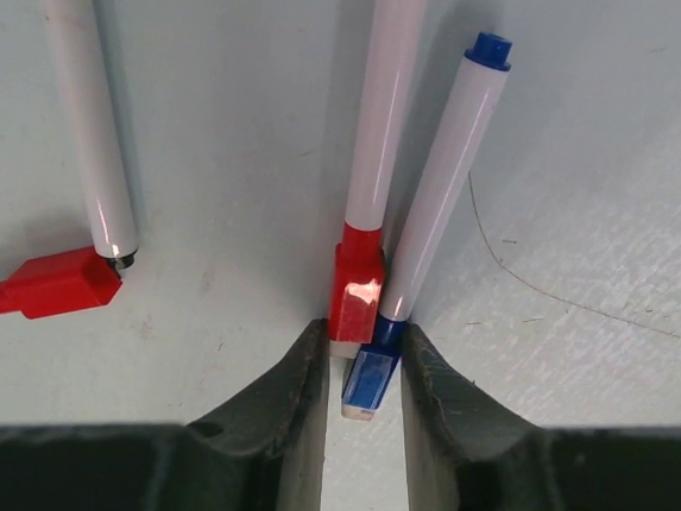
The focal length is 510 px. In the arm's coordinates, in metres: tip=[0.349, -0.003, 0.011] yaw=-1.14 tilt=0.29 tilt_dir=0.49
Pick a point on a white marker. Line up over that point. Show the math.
White marker: pixel (70, 19)
Going straight down, the gripper lands at: (370, 332)
Error right in the image ≈ -0.055 m
Error up in the image ≈ 0.084 m
Image right, in the arm's axes = (cos(yaw), sin(yaw)) = (cos(-1.14), sin(-1.14)) = (0.418, -0.909)
Image up, in the arm's axes = (-sin(yaw), cos(yaw)) = (0.909, 0.418)
Move = error right · image right + error up · image up = -0.055 · (0.418, -0.909) + 0.084 · (0.909, 0.418) = (0.053, 0.085) m
New position = tip + move = (0.349, -0.003) + (0.053, 0.085) = (0.402, 0.082) m
Distance to move = √(0.053² + 0.085²) = 0.100 m
Lined up before the move (within 0.02 m)? 0.100 ≥ 0.02, so no
